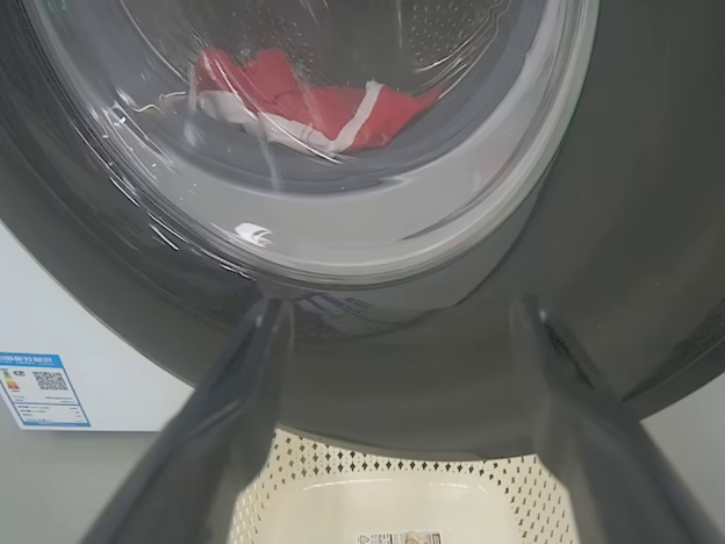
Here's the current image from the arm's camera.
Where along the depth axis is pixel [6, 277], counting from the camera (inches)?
18.3 in.

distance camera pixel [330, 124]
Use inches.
I'd estimate 17.2 in.

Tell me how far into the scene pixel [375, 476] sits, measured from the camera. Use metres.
Roughly 0.572 m.

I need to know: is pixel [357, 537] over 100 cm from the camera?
No.

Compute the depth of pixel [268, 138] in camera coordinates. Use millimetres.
433 mm from the camera.

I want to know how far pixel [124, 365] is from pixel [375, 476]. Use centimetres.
25.7 cm

